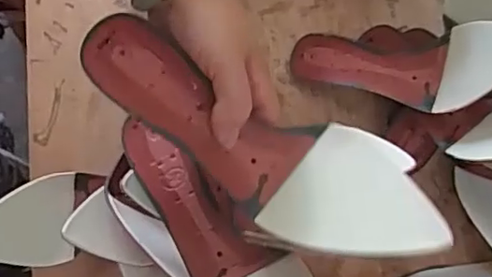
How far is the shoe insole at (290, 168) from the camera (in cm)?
35.7
